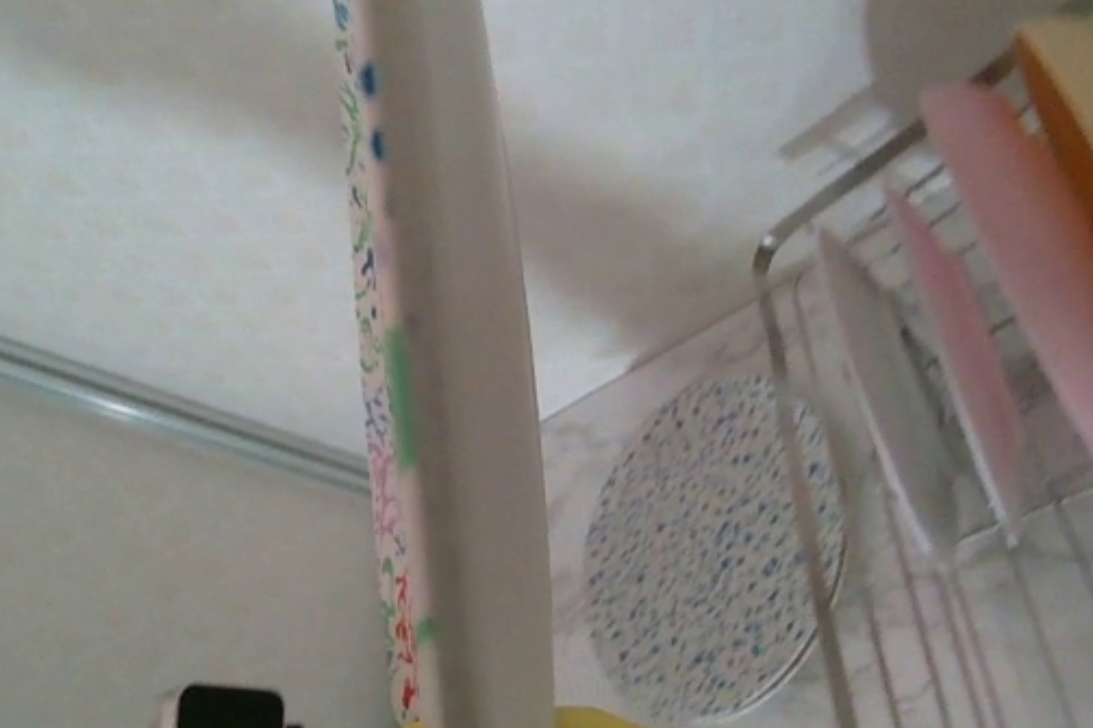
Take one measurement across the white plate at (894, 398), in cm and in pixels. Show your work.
Actual span ~ 15.3 cm
Edges: (840, 242), (951, 558)
Span in pixels = sqrt((951 - 840)**2 + (558 - 242)**2) = 335 px
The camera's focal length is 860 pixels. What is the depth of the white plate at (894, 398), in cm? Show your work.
Depth = focal length * actual span / span in pixels = 860 * 15.3 / 335 = 39.3 cm
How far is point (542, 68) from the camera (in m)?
0.492
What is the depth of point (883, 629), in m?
0.496
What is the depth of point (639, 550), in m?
0.669
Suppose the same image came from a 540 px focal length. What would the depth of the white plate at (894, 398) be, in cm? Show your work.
Depth = focal length * actual span / span in pixels = 540 * 15.3 / 335 = 24.7 cm
